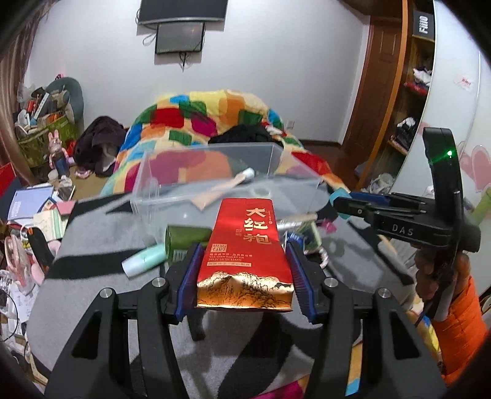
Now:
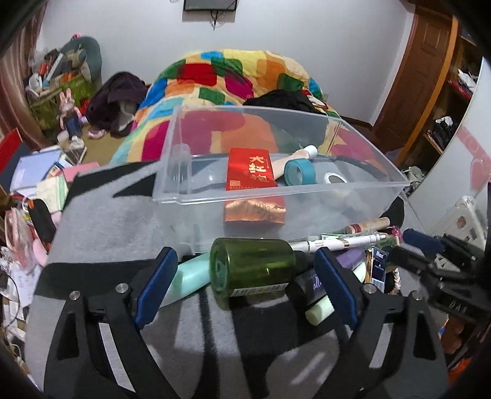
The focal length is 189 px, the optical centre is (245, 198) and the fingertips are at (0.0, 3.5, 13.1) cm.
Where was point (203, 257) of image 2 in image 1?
[162, 243]
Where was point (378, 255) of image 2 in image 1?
[293, 237]
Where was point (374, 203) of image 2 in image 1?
[298, 200]
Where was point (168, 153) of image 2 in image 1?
[139, 182]
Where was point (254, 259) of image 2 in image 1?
[185, 231]
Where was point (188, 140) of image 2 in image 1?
[159, 175]
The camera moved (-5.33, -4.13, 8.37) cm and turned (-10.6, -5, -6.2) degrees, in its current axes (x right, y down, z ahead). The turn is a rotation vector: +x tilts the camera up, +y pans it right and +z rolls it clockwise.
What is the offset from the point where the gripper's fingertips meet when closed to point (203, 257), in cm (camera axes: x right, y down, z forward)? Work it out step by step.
Same point in image 1: (162, 243)
Lens distortion: small
Without the rotation = (162, 243) rotated by (10.6, 5, 6.2) degrees = (180, 199)
Parallax in y = 199 − 257 = -58 px
Pixels from centre = 199 − 198 = 1 px
Depth = (focal length × move down − pixels from centre × move ahead) / parallax = (189 × (-4.13) − 1 × 8.37) / (-58) = (-780.57 − 8.37) / (-58) = -788.94 / (-58) = 13.6 cm
Right of the camera ≈ -3.2 cm
Down from the camera ≈ 4.5 cm
Offset = (right, down, depth) − fingertips = (-3.2, 4.5, 13.6) − (0.0, 3.5, 13.1) = (-3.2, 1.0, 0.5) cm
Between the fingers? maybe
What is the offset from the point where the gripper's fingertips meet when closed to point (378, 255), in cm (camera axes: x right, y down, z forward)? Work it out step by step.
Same point in image 1: (293, 237)
Lens distortion: too large to triangulate
Depth by eye ≈ 14.5 cm
Right of the camera ≈ 13.0 cm
Down from the camera ≈ 5.7 cm
Offset = (right, down, depth) − fingertips = (13.0, 5.7, 14.5) − (0.0, 3.5, 13.1) = (13.0, 2.2, 1.4) cm
Between the fingers? no
